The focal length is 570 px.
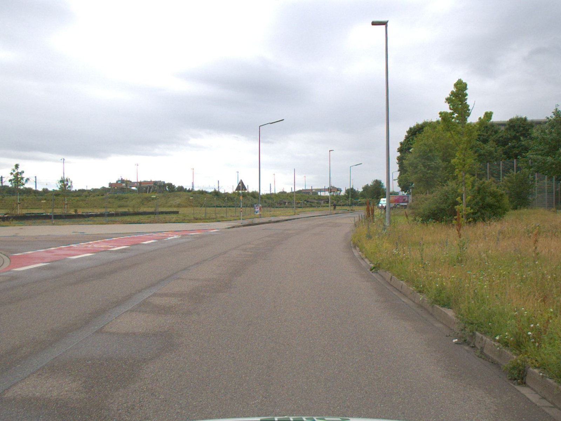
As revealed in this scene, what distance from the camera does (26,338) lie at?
5.95 metres

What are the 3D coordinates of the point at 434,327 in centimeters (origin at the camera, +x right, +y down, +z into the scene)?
(182, 132, 674)

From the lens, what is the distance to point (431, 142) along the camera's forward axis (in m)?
53.2

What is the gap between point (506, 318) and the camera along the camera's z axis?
5.80 metres

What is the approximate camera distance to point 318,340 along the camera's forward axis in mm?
6000

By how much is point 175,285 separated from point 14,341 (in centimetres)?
404

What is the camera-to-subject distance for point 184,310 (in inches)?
297

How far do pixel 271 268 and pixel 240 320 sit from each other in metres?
5.35

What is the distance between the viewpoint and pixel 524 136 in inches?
1095

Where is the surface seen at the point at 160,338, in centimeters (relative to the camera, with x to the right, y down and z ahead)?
(-129, 131, 610)

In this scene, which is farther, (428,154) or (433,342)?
(428,154)

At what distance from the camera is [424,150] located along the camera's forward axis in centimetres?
5275

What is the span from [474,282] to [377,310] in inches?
52.1

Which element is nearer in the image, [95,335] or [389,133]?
[95,335]

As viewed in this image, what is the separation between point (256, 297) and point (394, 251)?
418 centimetres

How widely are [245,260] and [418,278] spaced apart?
5840 mm

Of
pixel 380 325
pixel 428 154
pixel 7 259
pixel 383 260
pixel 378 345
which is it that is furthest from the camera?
pixel 428 154

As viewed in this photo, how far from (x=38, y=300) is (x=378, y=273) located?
6463mm

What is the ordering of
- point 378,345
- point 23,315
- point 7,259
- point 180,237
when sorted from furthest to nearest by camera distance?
point 180,237 > point 7,259 > point 23,315 > point 378,345

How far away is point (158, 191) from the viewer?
40.0 metres

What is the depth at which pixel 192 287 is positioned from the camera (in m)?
9.56

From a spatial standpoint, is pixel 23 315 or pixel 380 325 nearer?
pixel 380 325

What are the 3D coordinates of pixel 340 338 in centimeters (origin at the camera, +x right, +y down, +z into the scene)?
(65, 131, 610)
